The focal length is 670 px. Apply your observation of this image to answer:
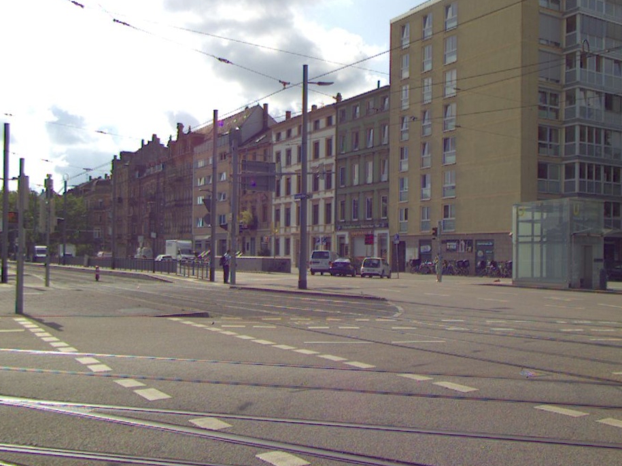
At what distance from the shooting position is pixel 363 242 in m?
67.9

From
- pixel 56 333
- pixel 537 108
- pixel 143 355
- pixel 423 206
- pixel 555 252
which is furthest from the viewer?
pixel 423 206

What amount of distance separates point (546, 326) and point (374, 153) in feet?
171

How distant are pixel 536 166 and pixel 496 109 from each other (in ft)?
17.5

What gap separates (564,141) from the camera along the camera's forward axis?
5283 centimetres

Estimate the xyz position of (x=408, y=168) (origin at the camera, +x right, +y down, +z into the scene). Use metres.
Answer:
(8.94, -5.74, 62.21)

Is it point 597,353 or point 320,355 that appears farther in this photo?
point 597,353

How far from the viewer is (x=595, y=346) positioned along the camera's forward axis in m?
11.5

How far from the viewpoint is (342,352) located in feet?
34.0

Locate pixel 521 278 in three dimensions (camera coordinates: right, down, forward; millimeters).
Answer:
(11159, 2304, 35831)

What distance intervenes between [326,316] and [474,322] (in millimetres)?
3474

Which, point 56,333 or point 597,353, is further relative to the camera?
point 56,333

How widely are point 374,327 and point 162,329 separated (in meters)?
4.34

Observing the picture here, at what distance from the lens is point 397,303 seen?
20.7 meters

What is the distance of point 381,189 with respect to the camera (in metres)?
64.8

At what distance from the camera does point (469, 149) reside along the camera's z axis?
55176 mm

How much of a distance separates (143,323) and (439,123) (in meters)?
48.2

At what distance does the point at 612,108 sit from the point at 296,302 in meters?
42.7

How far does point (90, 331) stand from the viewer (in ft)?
40.4

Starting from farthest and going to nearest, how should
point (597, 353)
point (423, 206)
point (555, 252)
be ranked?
point (423, 206) > point (555, 252) > point (597, 353)

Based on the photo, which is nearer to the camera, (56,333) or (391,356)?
(391,356)

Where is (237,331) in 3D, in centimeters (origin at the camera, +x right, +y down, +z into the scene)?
(-140, 181, 1270)

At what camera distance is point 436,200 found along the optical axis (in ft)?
191
